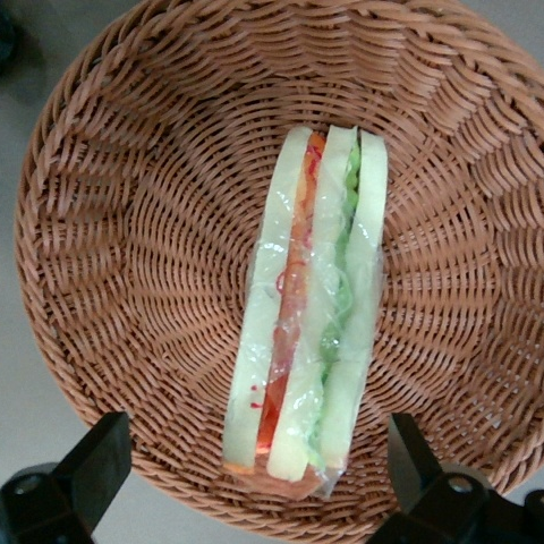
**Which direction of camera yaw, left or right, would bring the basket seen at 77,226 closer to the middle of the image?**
left

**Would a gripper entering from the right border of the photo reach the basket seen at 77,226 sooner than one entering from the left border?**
no

